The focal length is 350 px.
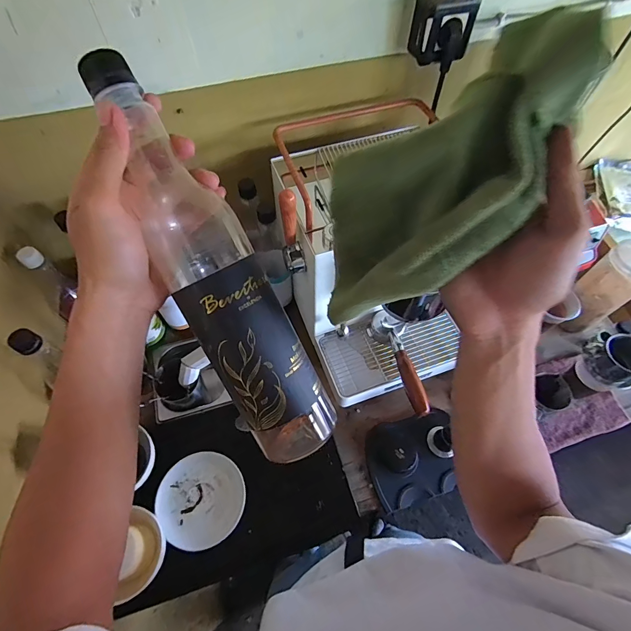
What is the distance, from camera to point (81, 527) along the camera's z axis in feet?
0.735

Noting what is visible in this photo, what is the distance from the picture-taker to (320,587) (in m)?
0.373

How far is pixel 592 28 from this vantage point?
0.170 meters

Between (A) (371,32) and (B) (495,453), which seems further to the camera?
(A) (371,32)

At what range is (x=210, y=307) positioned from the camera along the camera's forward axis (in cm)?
23.4

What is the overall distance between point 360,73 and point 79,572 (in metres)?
0.701

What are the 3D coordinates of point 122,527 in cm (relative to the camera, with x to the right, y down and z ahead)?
(-14.2, 15.7, 25.3)

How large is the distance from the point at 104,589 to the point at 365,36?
2.386 feet

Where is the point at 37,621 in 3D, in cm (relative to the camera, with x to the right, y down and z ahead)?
(-16.9, 18.6, 20.6)

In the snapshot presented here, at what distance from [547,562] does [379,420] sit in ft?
1.428

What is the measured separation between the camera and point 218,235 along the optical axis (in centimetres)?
24.9

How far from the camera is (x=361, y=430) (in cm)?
69.4

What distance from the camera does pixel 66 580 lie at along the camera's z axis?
8.48 inches

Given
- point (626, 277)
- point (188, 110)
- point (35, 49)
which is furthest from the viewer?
point (626, 277)

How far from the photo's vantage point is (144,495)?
56.5cm

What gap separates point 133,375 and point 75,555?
11.7 cm

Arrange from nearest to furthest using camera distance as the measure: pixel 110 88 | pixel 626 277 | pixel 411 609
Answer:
pixel 110 88 < pixel 411 609 < pixel 626 277

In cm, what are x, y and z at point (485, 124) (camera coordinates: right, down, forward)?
(9.2, -10.4, 19.7)

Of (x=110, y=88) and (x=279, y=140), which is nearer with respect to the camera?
(x=110, y=88)

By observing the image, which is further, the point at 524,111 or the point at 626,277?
the point at 626,277

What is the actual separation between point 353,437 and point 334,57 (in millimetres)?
654

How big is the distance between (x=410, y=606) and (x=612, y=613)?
148 mm

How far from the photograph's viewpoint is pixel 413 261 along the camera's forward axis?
0.760 feet
